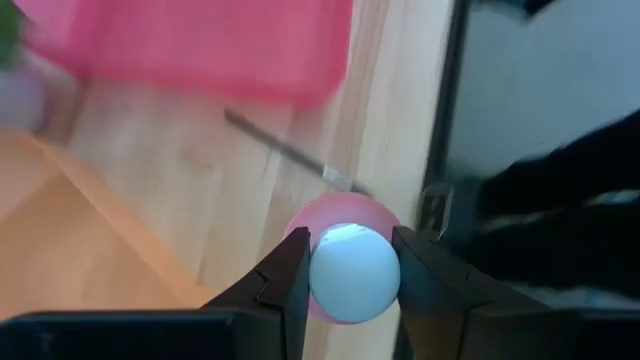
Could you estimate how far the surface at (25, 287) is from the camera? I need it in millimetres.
259
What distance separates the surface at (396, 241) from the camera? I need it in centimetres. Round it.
10
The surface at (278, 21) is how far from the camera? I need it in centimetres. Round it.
32
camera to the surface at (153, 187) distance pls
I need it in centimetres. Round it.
28
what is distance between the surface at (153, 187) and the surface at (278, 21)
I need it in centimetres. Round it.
20
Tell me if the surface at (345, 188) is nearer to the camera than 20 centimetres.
No
